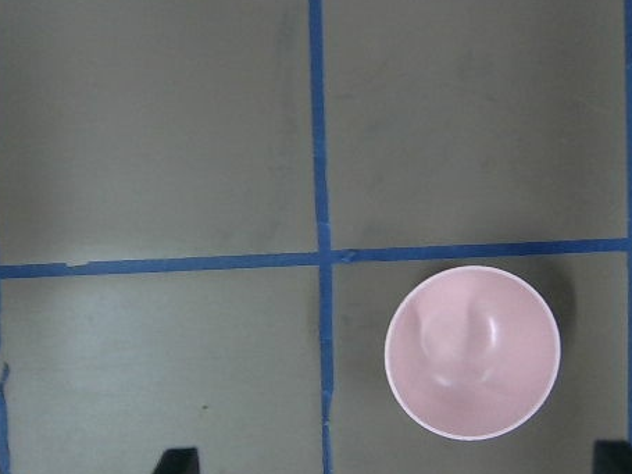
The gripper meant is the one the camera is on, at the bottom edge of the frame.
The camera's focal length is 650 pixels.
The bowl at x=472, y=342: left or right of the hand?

Right.

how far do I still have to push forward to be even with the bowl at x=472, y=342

32.8 centimetres more.

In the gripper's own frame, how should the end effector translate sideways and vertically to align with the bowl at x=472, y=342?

It's 8.3 centimetres to the right and 6.5 centimetres down in the gripper's frame.

